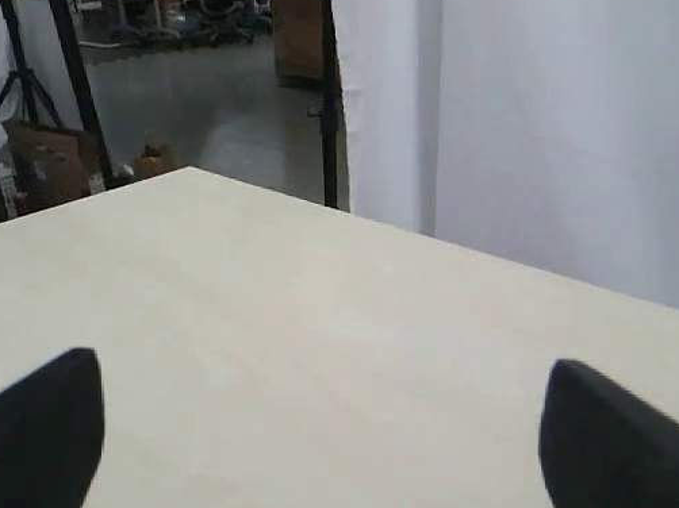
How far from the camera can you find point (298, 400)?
1.102ft

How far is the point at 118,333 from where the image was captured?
398 mm

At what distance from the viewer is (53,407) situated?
98 millimetres

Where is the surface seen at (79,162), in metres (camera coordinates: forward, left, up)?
(2.337, 0.929, 0.326)

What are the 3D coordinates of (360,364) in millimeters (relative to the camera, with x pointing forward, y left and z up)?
(362, -11, -59)

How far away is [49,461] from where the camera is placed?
0.321 feet

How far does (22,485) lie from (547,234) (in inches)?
32.43

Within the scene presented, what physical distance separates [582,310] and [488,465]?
15.3 centimetres

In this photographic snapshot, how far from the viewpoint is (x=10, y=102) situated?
262.8 centimetres

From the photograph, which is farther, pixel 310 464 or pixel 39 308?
pixel 39 308

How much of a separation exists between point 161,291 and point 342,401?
0.172 metres

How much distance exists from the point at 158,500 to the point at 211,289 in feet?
0.606

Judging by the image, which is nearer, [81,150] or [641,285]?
[641,285]

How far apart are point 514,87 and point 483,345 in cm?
53.6

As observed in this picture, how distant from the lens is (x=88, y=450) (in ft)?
0.369

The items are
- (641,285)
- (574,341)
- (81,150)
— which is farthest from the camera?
(81,150)

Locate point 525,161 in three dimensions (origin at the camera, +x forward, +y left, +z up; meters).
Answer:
(0.842, -0.231, 0.116)

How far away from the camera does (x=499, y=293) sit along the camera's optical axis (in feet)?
1.409

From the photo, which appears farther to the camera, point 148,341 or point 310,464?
point 148,341

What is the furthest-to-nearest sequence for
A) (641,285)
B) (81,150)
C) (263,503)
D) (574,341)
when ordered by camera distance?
1. (81,150)
2. (641,285)
3. (574,341)
4. (263,503)

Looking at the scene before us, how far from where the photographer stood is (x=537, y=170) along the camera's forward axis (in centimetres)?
83.6

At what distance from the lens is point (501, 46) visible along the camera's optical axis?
83.0 cm

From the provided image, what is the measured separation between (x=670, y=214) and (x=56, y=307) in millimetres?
653
